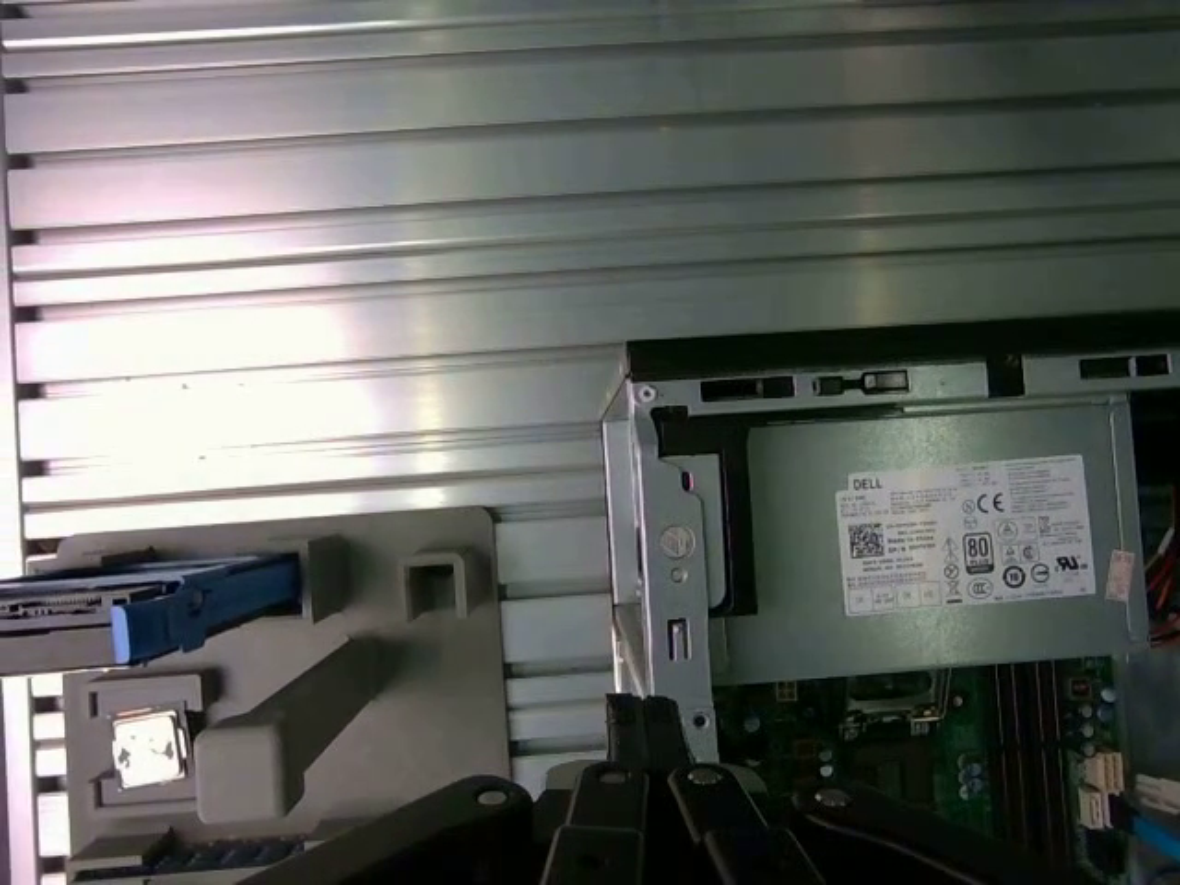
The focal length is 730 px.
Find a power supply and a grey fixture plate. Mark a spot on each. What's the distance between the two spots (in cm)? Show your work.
Power supply: at (922, 554), depth ≈ 21.8 cm
Grey fixture plate: at (369, 738), depth ≈ 36.1 cm
Gap in the image plane ≈ 23.8 cm
Depth gap = 36.1 - 21.8 = 14.3 cm
Distance = √(gap in the image plane² + depth gap²) = √(23.8² + 14.3²) = 27.8 cm
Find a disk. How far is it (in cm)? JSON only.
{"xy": [152, 601], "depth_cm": 21.4}
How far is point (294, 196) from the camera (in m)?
0.377
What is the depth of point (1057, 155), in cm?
38.9
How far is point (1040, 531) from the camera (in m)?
0.219
